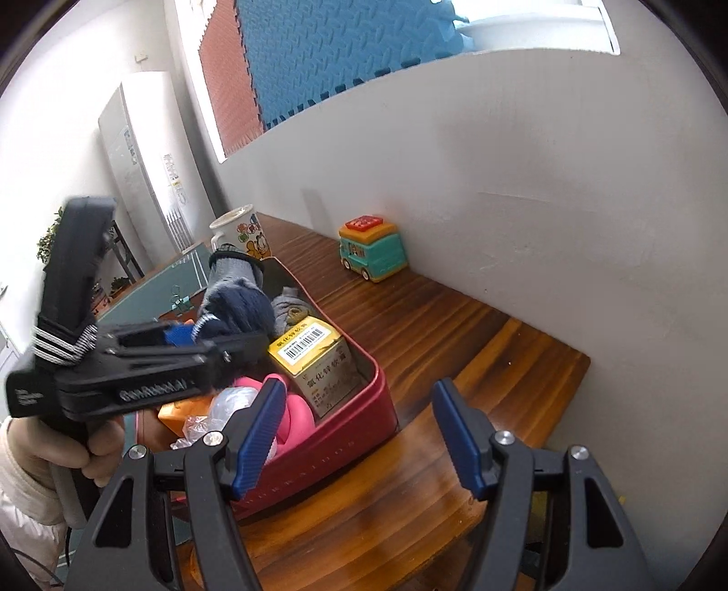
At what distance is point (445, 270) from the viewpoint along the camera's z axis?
0.28 meters

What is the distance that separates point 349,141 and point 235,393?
295 millimetres

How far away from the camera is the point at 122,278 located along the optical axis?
1301mm

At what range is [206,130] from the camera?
100.0 centimetres

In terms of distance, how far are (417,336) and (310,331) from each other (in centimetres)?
10.1

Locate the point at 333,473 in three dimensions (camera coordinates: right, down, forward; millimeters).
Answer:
(-16, 109, 163)

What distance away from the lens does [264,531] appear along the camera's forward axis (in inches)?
5.25

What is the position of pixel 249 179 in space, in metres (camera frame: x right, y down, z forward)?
(-0.339, -0.407, 0.760)

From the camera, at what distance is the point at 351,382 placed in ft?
0.66

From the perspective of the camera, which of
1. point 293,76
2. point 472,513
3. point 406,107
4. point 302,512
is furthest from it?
point 293,76

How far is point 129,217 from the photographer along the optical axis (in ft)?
3.95

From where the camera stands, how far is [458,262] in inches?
10.21

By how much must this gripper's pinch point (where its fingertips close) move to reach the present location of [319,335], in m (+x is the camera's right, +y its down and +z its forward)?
(-0.027, -0.019, 0.059)

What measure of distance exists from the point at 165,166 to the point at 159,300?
1050 millimetres

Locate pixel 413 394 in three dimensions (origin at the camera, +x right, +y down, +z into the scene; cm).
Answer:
(4.1, 6.3, 19.9)

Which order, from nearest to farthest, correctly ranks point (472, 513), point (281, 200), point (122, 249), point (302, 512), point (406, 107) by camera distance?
1. point (472, 513)
2. point (302, 512)
3. point (406, 107)
4. point (281, 200)
5. point (122, 249)

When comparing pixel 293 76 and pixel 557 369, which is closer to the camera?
pixel 557 369

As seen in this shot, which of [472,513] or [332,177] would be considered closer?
[472,513]

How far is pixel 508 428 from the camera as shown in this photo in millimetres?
154

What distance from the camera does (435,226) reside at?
10.27 inches

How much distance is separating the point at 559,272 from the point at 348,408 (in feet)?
0.58

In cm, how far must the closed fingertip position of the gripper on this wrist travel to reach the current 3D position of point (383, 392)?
2.7

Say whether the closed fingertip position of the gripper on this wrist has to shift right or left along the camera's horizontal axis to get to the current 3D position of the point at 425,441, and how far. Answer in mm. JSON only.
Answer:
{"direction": "right", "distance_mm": 43}

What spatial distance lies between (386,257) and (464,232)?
0.346 ft

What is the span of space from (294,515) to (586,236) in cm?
26.6

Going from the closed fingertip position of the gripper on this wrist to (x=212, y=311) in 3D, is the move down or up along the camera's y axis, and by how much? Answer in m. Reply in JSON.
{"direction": "up", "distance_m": 0.036}

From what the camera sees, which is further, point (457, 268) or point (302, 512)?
point (457, 268)
